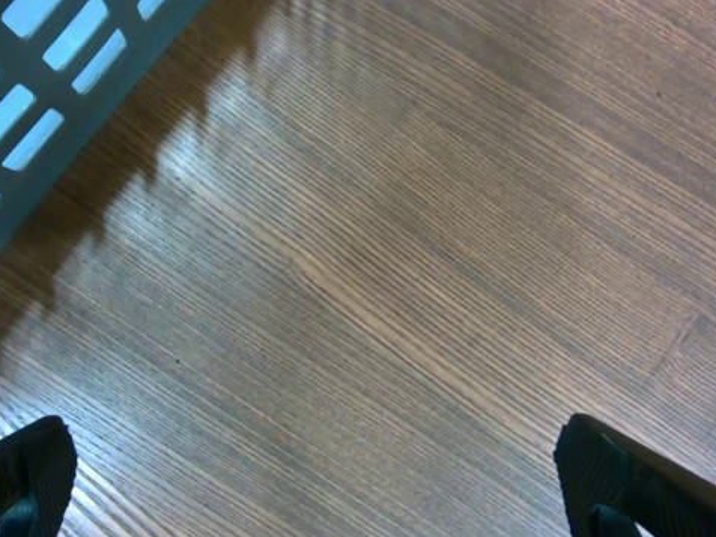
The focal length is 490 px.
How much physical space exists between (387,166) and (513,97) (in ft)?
0.228

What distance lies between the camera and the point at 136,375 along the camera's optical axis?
0.210m

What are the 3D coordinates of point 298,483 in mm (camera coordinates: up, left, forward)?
(-95, 27, 213)

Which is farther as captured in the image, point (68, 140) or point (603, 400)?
point (603, 400)

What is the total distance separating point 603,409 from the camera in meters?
0.229

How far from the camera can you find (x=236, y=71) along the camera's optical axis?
0.739 feet

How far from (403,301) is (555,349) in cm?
7.3

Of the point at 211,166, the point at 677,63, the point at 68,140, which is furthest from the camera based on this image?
the point at 677,63

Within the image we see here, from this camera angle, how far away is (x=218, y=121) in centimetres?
22.3

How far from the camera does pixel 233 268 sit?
0.218 meters

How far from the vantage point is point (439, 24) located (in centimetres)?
23.6

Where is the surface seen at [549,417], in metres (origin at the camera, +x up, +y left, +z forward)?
(-0.067, -0.086, 0.226)

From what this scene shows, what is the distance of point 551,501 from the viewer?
22.3cm

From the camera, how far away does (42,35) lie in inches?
5.24

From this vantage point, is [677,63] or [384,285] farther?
[677,63]

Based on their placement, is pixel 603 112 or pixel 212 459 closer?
pixel 212 459

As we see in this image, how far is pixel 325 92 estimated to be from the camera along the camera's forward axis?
0.228 m

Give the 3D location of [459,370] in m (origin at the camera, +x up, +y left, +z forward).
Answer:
(-0.046, -0.045, 0.224)

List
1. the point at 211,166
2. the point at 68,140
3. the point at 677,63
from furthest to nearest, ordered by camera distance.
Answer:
the point at 677,63 > the point at 211,166 > the point at 68,140

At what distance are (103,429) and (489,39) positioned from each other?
25.4 centimetres

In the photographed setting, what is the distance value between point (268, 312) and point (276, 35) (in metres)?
0.131

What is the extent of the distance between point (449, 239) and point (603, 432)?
14.8cm

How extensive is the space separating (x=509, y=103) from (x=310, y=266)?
122 millimetres
